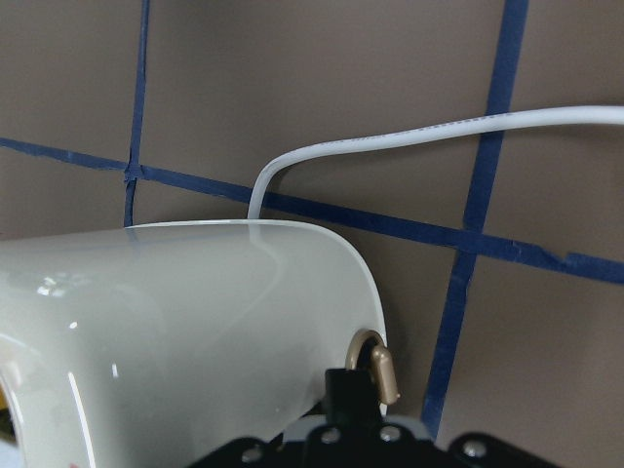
Input: How far into the scene is the spot at [321, 144], counting from the camera (centimeters)?
Output: Approximately 24.5cm.
Input: Which of the spot at [175, 339] and the spot at [593, 241] is at the greater distance from the camera?
Output: It would be the spot at [593, 241].
Input: Let me know the depth of the spot at [12, 23]. Give it in centimeters.
Output: The spot at [12, 23] sits about 38.9cm away.
